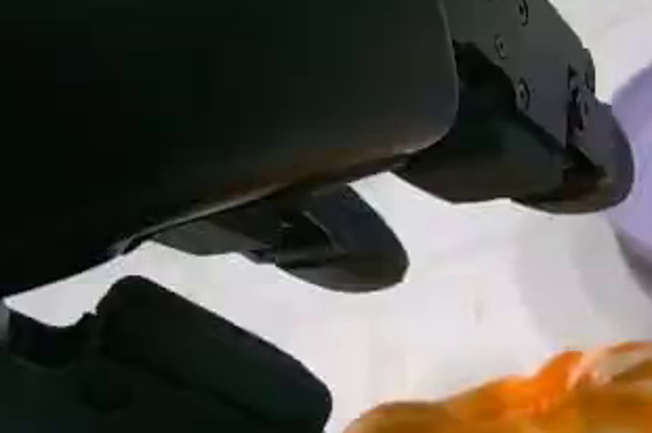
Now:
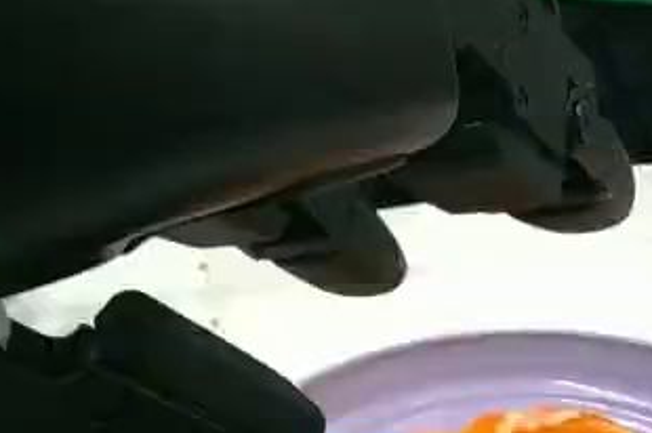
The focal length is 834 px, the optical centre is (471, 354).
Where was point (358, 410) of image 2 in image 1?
out of view
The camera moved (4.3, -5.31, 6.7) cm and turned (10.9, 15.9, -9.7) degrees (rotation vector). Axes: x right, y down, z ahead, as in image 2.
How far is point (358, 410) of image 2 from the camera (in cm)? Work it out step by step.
In image 1: out of view, so can't triangulate
Estimated depth ≈ 28.3 cm
